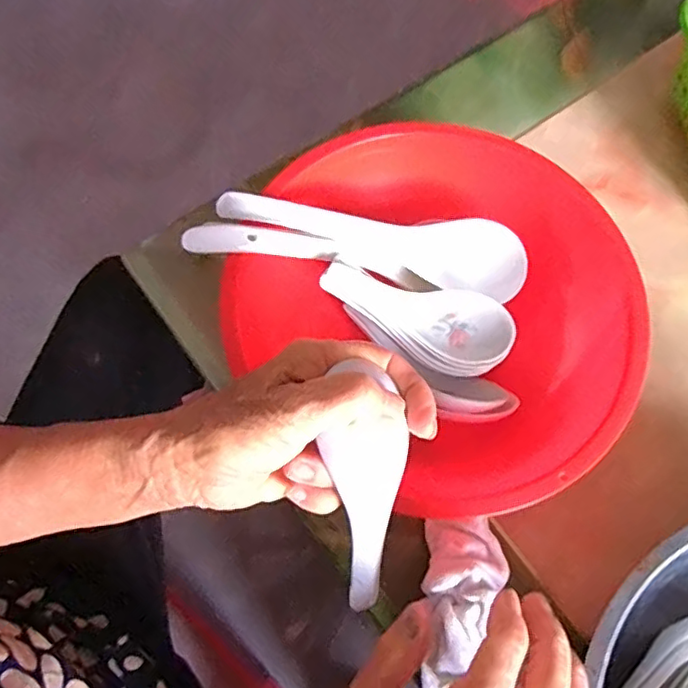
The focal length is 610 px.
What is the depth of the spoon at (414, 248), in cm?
39.8
